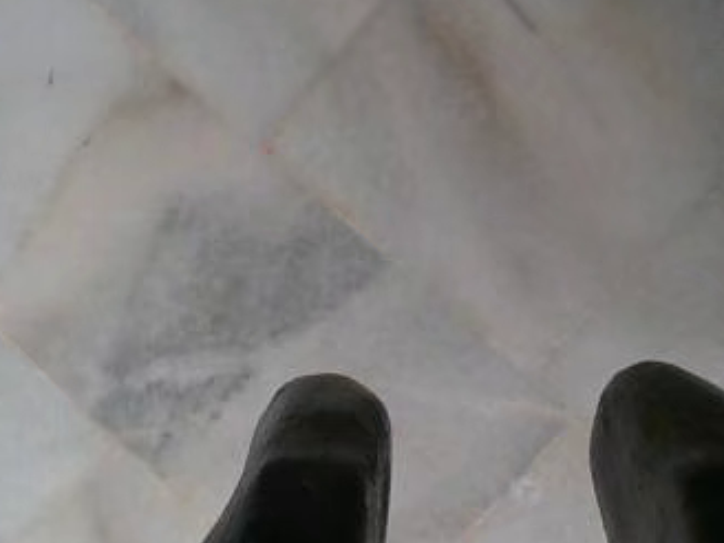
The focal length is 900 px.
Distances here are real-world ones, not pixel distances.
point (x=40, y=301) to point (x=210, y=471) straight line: 19.6 cm
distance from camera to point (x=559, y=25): 66.9 cm
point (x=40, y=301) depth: 73.9 cm
